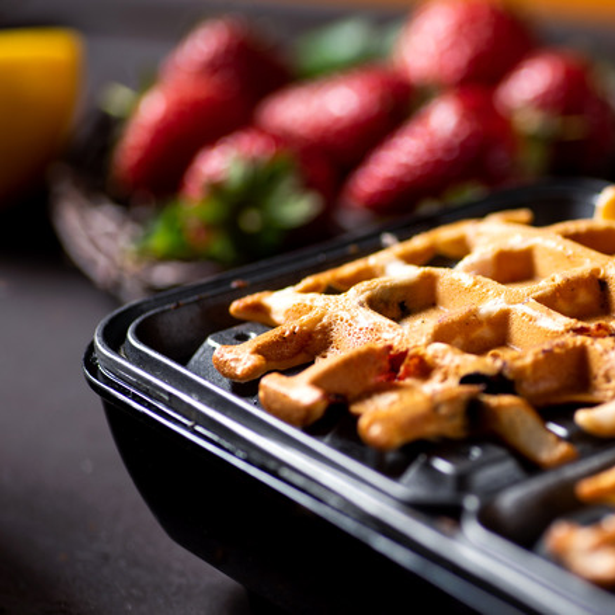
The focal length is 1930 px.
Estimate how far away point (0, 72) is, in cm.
53.0
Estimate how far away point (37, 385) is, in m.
0.47
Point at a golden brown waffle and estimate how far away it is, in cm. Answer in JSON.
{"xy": [521, 332], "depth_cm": 36.7}
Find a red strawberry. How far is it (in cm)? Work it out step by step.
Position in the image: (435, 155)
Edges: (343, 201), (504, 118)
Apparent size = √((504 − 343)² + (201 − 118)²) = 181 px
Actual size ≈ 4.8 cm
Distance from the camera = focal length × actual size / apparent size = 1930 × 4.8 / 181 = 51.2 cm
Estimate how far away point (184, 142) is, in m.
0.54
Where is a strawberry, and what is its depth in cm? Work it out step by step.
Position in the image: (243, 201)
Edges: (143, 242), (332, 167)
Apparent size = √((332 − 143)² + (242 − 167)²) = 203 px
Actual size ≈ 5.2 cm
Distance from the camera = focal length × actual size / apparent size = 1930 × 5.2 / 203 = 49.4 cm
